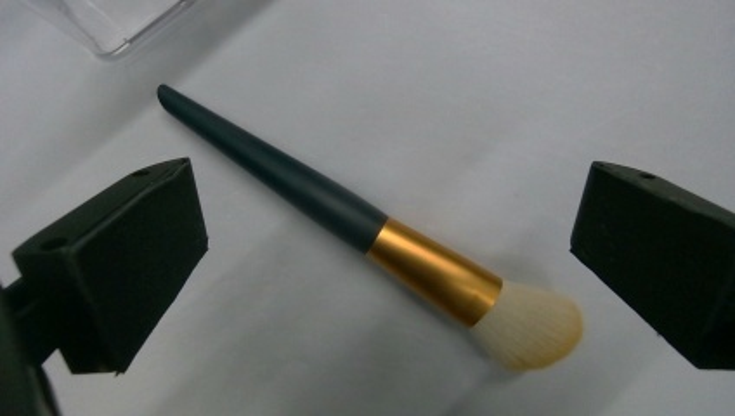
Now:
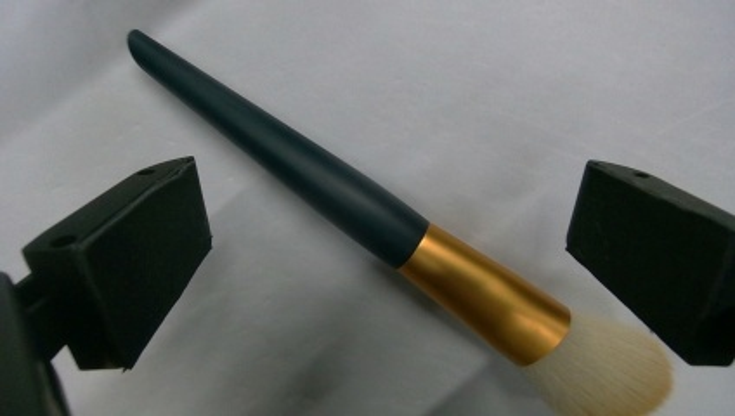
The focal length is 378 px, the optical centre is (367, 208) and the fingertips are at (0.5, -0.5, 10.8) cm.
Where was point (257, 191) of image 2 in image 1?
[256, 199]
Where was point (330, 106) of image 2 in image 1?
[310, 132]
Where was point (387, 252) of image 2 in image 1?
[356, 241]
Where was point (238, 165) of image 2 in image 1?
[242, 181]
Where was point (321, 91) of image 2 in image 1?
[303, 120]
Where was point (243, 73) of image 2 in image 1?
[243, 110]
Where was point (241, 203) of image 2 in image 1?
[245, 210]
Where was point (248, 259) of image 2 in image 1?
[252, 256]
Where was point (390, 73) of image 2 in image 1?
[357, 104]
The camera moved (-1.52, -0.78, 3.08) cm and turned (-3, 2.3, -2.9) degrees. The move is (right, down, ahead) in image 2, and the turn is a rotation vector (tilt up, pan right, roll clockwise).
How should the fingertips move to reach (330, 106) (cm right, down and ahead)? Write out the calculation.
In image 1: (310, 132)
Lens distortion: small
Without the rotation = (310, 132) rotated by (3, -2.3, 2.9) degrees = (298, 107)
Shift in x = 298 - 330 = -32 px
Pixels from centre = 298 - 367 = -69 px
Depth = (focal length * move right - pixels from centre * move ahead) / shift = (378 * (-1.52) - (-69) * 3.08) / (-32) = (-574.56 - (-212.52)) / (-32) = -362.04 / (-32) = 11.3 cm
Right of the camera = (x - centre x) * depth / focal length = (330 - 367) * 11.3 / 378 = -1.1 cm
Down from the camera = (y - centre y) * depth / focal length = (106 - 208) * 11.3 / 378 = -3.0 cm
Offset = (right, down, depth) - fingertips = (-1.1, -3.0, 11.3) - (0.5, -0.5, 10.8) = (-1.6, -2.5, 0.5) cm
Would closing now pinch that exact spot? no
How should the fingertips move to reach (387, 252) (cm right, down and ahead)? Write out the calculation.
In image 1: (356, 241)
Lens distortion: small
Without the rotation = (356, 241) rotated by (3, -2.3, 2.9) degrees = (340, 220)
Shift in x = 340 - 387 = -47 px
Pixels from centre = 340 - 367 = -27 px
Depth = (focal length * move right - pixels from centre * move ahead) / shift = (378 * (-1.52) - (-27) * 3.08) / (-47) = (-574.56 - (-83.16)) / (-47) = -491.4 / (-47) = 10.5 cm
Right of the camera = (x - centre x) * depth / focal length = (387 - 367) * 10.5 / 378 = 0.6 cm
Down from the camera = (y - centre y) * depth / focal length = (252 - 208) * 10.5 / 378 = 1.2 cm
Offset = (right, down, depth) - fingertips = (0.6, 1.2, 10.5) - (0.5, -0.5, 10.8) = (0.1, 1.7, -0.3) cm
Would closing now pinch that exact spot? maybe
